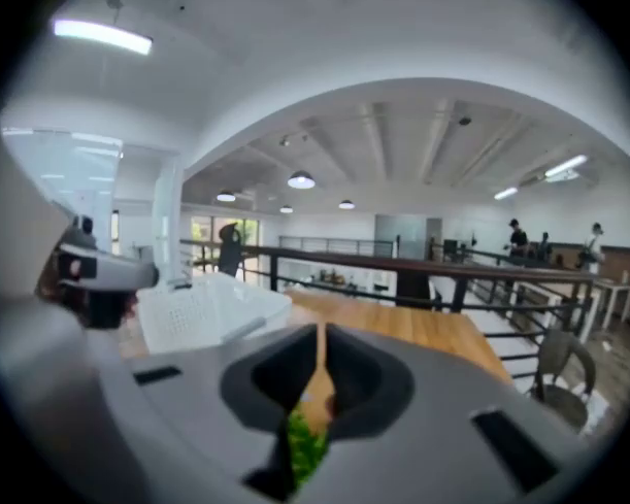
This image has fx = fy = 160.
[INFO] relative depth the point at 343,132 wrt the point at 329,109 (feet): 7.5
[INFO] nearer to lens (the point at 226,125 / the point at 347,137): point at 226,125
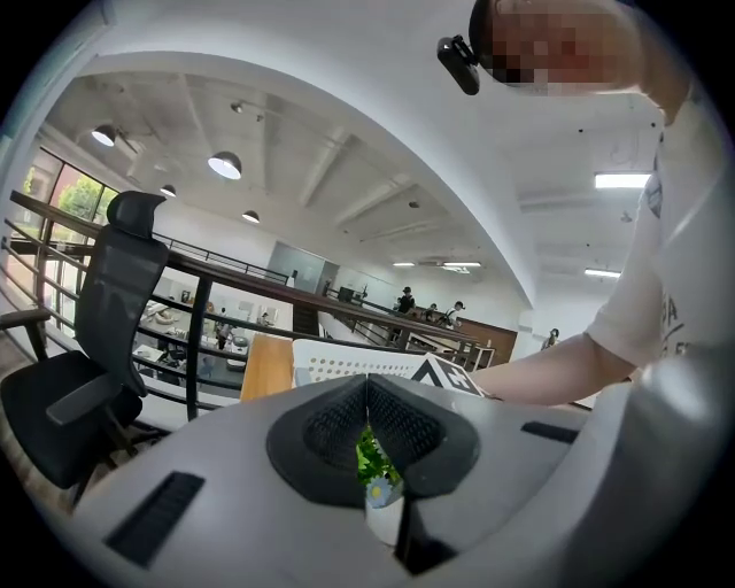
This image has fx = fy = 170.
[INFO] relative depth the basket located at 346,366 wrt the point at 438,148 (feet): -3.0
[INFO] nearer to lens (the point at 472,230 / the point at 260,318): point at 472,230
